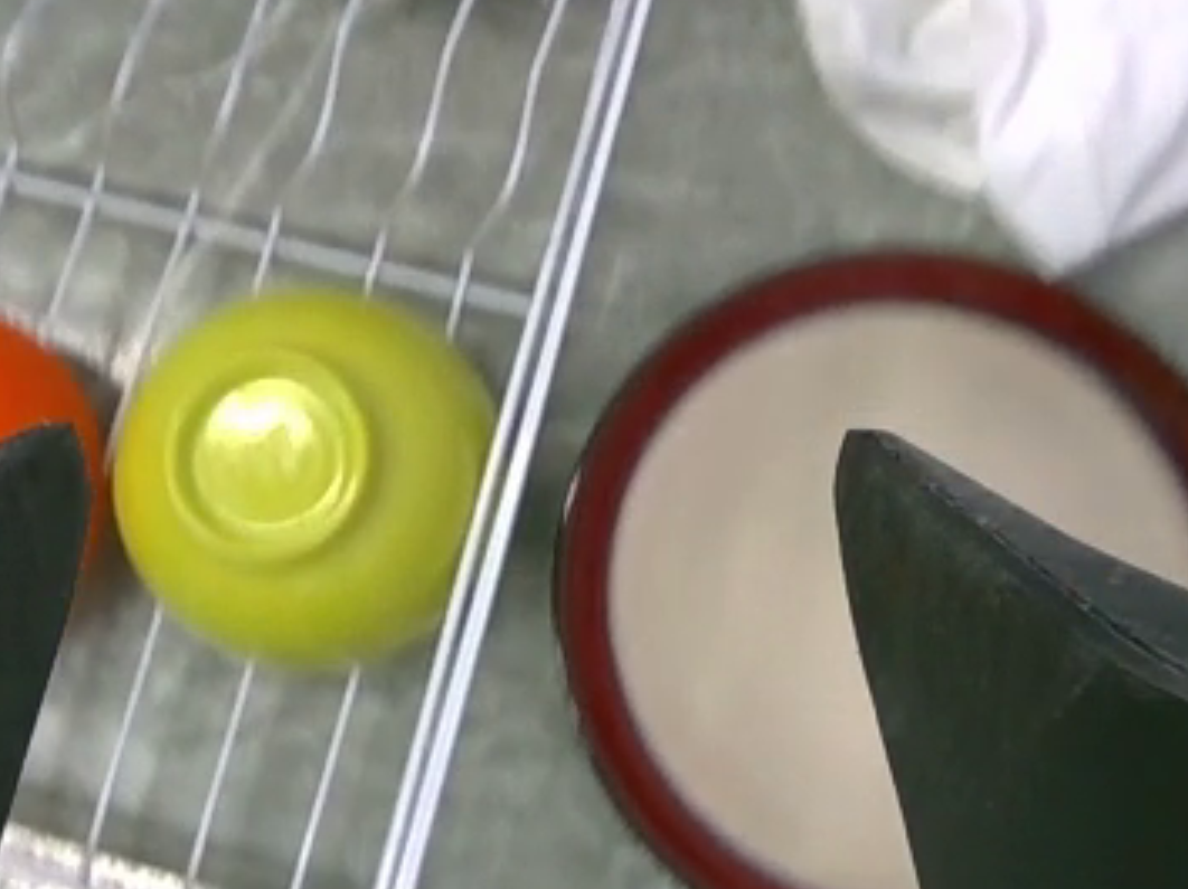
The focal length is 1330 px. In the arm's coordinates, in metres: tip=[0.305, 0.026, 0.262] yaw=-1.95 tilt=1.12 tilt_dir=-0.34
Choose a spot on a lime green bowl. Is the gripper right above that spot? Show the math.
Lime green bowl: at (307, 437)
Where the gripper would land: (559, 555)
Error right in the image ≈ -0.059 m
Error up in the image ≈ 0.026 m
Image right, in the arm's axes = (cos(yaw), sin(yaw)) = (cos(-1.95), sin(-1.95)) = (-0.370, -0.929)
Image up, in the arm's axes = (-sin(yaw), cos(yaw)) = (0.929, -0.370)
Move = error right × image right + error up × image up = -0.059 × (-0.370, -0.929) + 0.026 × (0.929, -0.370) = (0.046, 0.045) m
Target = tip + move = (0.305, 0.026) + (0.046, 0.045) = (0.351, 0.071) m
Distance to move = √(0.046² + 0.045²) = 0.064 m
Lined up (within 0.02 m)? 0.064 ≥ 0.02, so no
